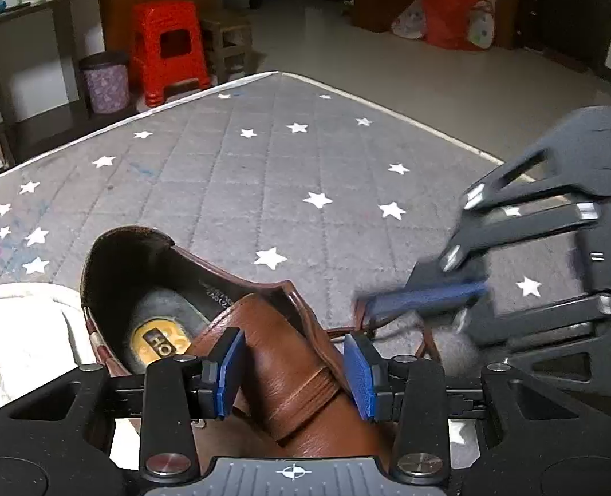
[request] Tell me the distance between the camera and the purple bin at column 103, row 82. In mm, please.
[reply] around 1752 mm
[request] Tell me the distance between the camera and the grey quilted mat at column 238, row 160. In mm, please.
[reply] around 441 mm
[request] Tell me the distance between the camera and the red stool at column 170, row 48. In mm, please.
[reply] around 1982 mm
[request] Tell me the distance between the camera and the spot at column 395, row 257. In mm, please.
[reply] around 342 mm
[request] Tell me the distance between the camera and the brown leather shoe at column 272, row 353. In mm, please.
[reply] around 152 mm
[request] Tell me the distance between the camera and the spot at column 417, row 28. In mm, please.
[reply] around 3370 mm
